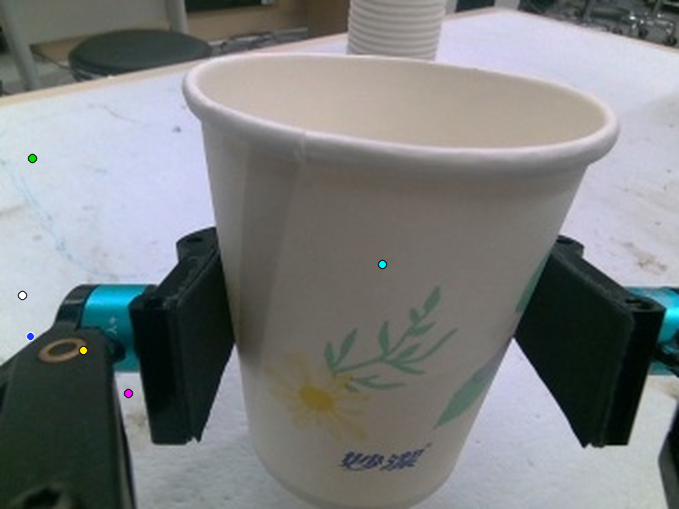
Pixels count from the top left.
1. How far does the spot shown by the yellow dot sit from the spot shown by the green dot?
0.233 metres.
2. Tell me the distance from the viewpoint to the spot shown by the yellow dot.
0.063 metres.
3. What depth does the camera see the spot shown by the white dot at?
0.168 metres.
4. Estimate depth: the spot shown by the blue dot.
0.154 metres.
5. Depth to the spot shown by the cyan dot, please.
0.063 metres.
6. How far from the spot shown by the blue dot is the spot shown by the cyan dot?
0.146 metres.
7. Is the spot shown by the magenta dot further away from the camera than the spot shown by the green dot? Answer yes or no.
No.
